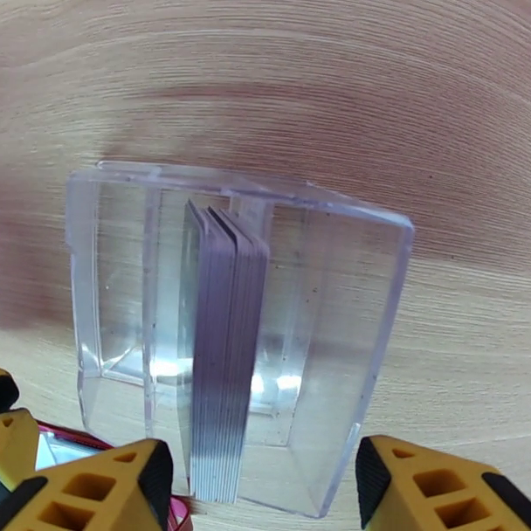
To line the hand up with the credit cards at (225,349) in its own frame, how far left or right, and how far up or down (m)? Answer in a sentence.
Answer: The alignment correction needed for the credit cards at (225,349) in the gripper frame is 0.010 m left and 0.030 m up.
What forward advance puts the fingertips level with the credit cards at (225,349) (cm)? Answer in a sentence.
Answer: The fingertips would draw level with the credit cards at (225,349) after a forward move of 1.0 cm.
